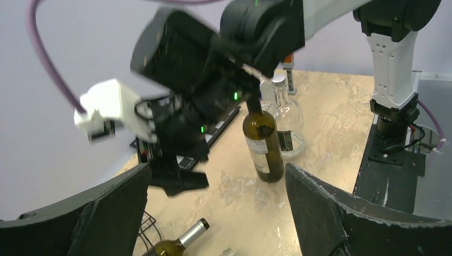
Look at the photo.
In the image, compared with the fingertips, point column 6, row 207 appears lower.
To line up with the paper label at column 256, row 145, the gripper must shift right.
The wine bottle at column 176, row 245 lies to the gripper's left.
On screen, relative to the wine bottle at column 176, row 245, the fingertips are higher.
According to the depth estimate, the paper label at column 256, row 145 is 20 inches from the camera.
